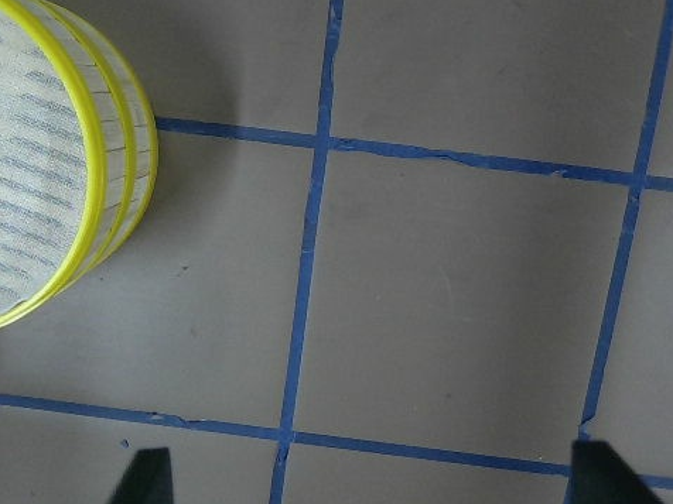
> Which sits closer to the camera, point 27,127 or point 635,239, in this frame?
point 27,127
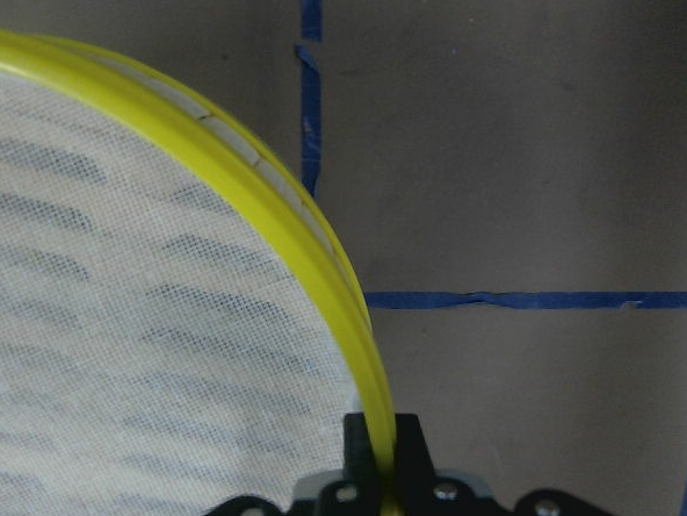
> Which sits closer to the camera, point 114,58 or point 525,179, in this frame?
point 114,58
